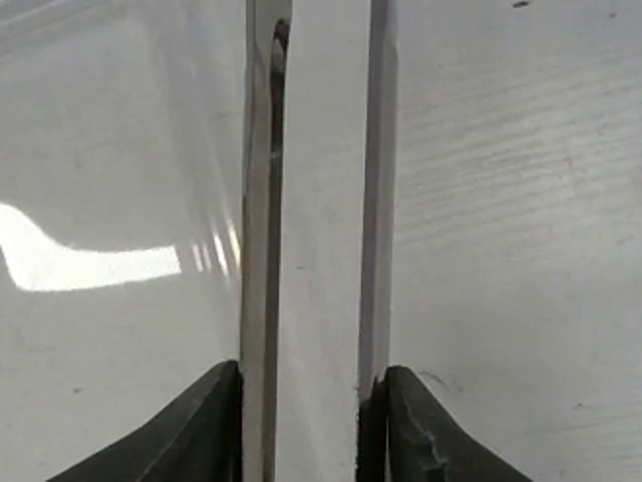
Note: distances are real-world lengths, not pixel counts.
Tell me how far it is between pixel (147, 260) and pixel (342, 287).
7.4 cm
Please determine how far apart pixel (346, 145) and pixel (445, 418) are.
15.8 cm
From where this photo was taken, how far away is pixel (424, 151)?
25.2 cm
depth from camera for pixel (342, 287)
26.0 cm
At what distance from the camera does pixel (346, 145) appear?
25.9 cm
